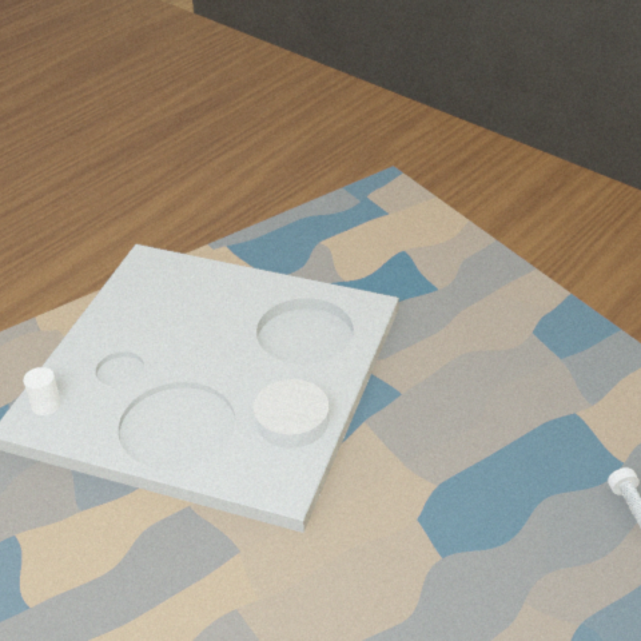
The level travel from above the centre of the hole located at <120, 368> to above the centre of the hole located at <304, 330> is 8.8 cm.
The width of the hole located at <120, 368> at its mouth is 2.3 cm.
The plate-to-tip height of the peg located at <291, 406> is 0.9 cm.
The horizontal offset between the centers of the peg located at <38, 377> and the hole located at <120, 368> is 3.7 cm.
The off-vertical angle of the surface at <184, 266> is 90 deg.
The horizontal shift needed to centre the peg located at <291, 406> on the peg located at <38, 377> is 11.0 cm.
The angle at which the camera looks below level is 42 deg.
